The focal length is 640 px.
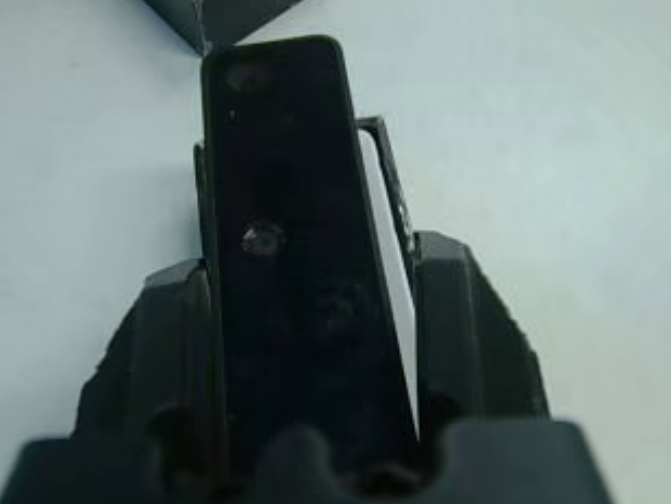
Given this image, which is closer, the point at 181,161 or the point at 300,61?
the point at 300,61

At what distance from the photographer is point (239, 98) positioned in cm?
13.3

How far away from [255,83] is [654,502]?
13.1cm

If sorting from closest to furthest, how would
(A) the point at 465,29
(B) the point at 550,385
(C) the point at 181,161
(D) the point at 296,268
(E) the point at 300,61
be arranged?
(D) the point at 296,268 → (E) the point at 300,61 → (B) the point at 550,385 → (C) the point at 181,161 → (A) the point at 465,29

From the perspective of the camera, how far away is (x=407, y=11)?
21.4 cm

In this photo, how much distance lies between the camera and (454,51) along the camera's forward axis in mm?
208

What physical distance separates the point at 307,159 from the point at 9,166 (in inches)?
4.21

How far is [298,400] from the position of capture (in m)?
0.10

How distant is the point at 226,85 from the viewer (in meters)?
0.13

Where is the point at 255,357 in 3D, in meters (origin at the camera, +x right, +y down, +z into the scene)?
(-0.014, 0.018, 0.108)

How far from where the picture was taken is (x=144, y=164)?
18.7cm

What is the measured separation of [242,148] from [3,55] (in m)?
0.12

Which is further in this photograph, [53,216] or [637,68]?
[637,68]

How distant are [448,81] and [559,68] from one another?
1.38 inches

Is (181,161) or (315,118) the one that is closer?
(315,118)

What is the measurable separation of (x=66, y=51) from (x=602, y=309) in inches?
6.95

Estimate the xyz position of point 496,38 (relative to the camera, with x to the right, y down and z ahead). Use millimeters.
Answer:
(51, -68, 210)

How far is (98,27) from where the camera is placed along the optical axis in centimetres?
20.8

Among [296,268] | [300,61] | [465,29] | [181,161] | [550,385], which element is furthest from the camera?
[465,29]

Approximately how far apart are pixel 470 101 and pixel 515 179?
3.0cm

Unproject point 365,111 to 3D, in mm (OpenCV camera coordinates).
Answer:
(9, -42, 197)

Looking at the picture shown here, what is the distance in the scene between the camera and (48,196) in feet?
0.59

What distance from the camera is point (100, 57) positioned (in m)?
0.20
